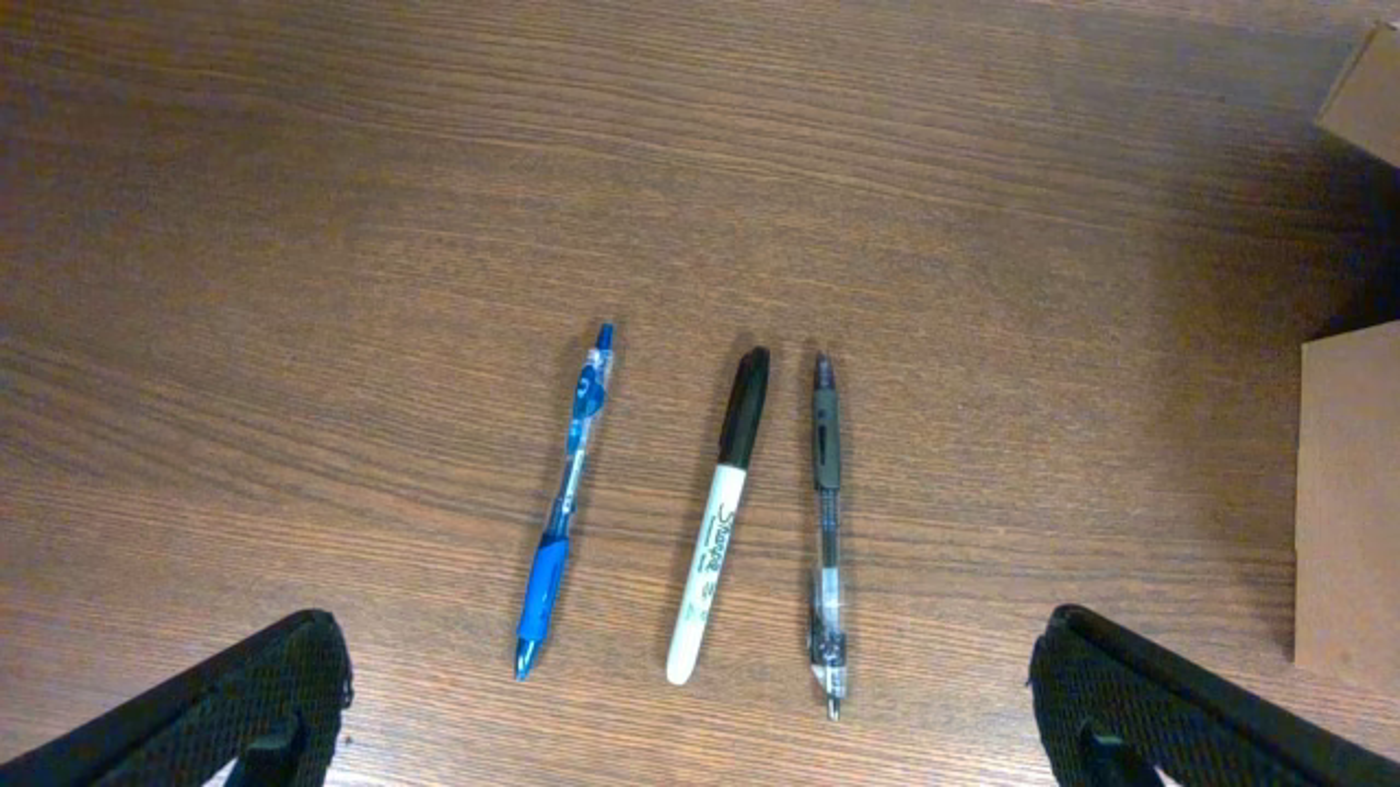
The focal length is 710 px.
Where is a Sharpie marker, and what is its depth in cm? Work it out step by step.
Location: (751, 381)
Opposite edges: (679, 682), (759, 348)
Apparent size = sqrt((759 - 679)^2 + (682 - 348)^2) = 343 px
True size ≈ 13.5 cm
Distance = focal length * true size / apparent size = 710 * 13.5 / 343 = 27.9 cm
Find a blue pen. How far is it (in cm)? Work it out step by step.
Location: (547, 571)
Opposite edges: (520, 679), (608, 325)
Apparent size = sqrt((608 - 520)^2 + (679 - 325)^2) = 365 px
True size ≈ 14.4 cm
Distance = focal length * true size / apparent size = 710 * 14.4 / 365 = 28.0 cm
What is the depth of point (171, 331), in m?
0.301
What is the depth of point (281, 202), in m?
0.310
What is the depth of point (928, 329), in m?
0.301
